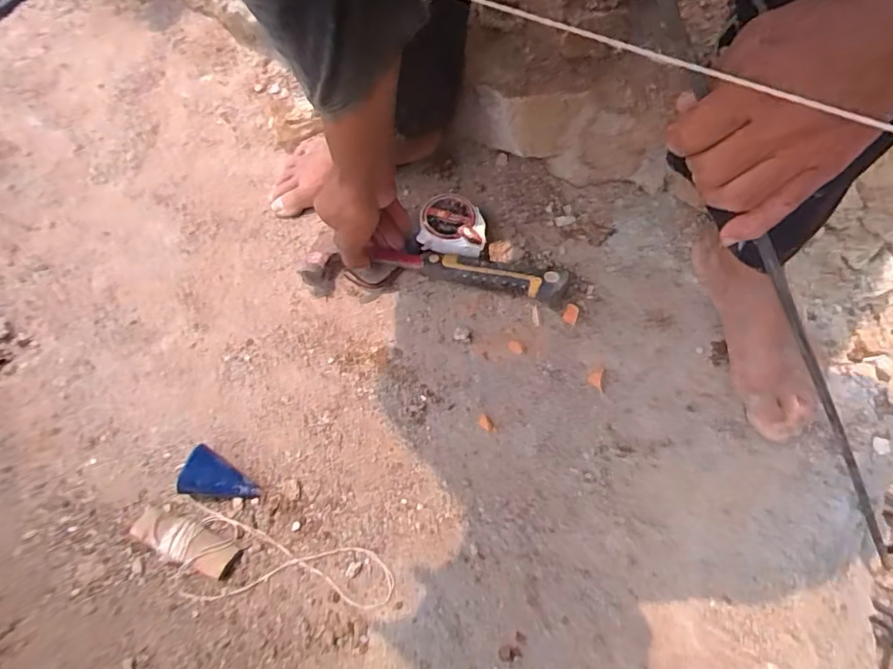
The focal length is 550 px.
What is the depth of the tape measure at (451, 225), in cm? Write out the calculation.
Opposite edges: (419, 225), (486, 225)
Real size ≈ 7.6 cm
Size in the image = 486 − 419 = 67 px
Depth = focal length × real size ÷ size in the image = 550 × 7.6 ÷ 67 = 62.4 cm
